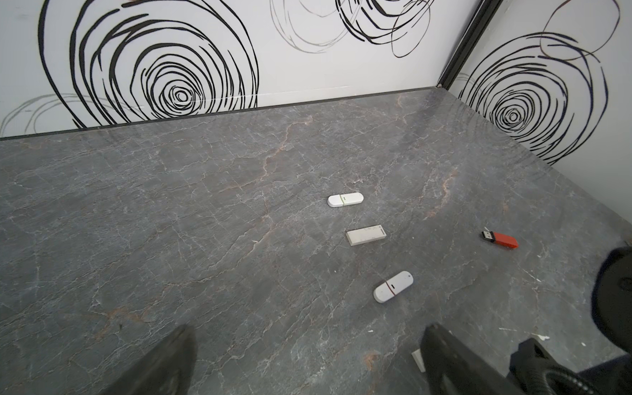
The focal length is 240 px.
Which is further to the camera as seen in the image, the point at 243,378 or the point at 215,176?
the point at 215,176

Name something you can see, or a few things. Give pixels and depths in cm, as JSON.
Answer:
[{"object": "red usb drive", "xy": [499, 238], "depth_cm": 38.6}]

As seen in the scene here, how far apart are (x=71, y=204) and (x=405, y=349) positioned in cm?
42.1

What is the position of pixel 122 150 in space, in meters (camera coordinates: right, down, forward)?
(-0.287, -0.065, 0.345)

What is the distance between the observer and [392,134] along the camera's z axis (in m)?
0.526

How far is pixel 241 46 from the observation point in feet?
1.429

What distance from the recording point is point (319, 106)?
53.3cm

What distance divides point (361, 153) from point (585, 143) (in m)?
0.536

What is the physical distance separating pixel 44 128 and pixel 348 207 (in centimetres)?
48.2

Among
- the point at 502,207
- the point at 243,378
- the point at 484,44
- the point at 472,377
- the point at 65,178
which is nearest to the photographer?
the point at 472,377

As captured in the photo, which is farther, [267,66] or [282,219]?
[267,66]

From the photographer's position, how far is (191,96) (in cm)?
44.1

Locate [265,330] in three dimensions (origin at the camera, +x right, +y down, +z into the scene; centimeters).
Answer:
(-5.2, 12.8, 24.5)

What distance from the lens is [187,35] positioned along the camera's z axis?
0.382 m

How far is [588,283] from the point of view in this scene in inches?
14.89

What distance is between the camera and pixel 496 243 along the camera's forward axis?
1.269 ft

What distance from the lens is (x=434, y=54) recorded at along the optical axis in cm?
70.9

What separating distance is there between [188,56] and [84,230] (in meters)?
0.298
